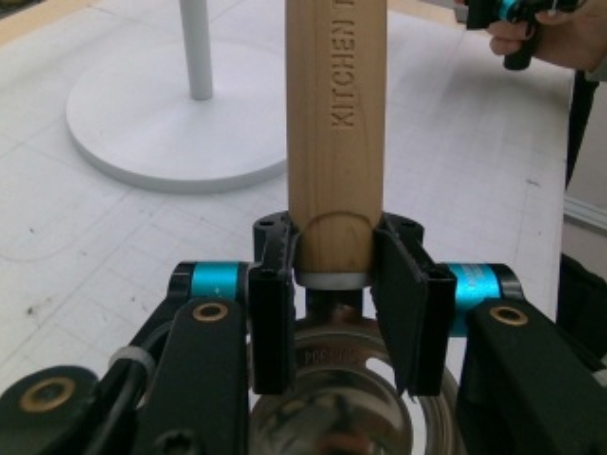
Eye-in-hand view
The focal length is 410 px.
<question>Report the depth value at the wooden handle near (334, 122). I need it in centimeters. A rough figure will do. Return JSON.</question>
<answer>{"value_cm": 9}</answer>
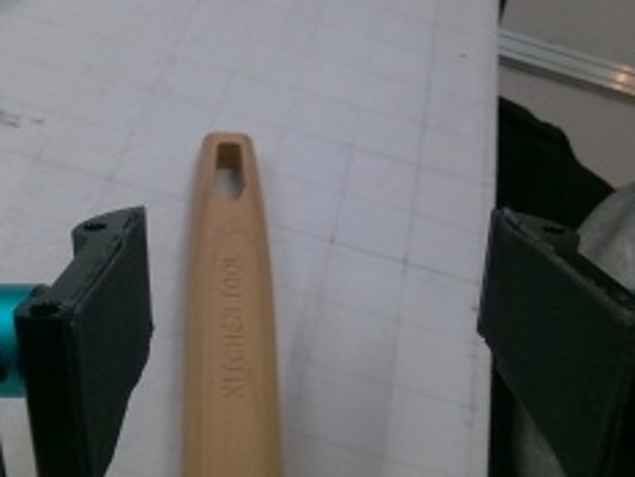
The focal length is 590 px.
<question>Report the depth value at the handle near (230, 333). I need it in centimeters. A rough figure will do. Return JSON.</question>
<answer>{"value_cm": 14}</answer>
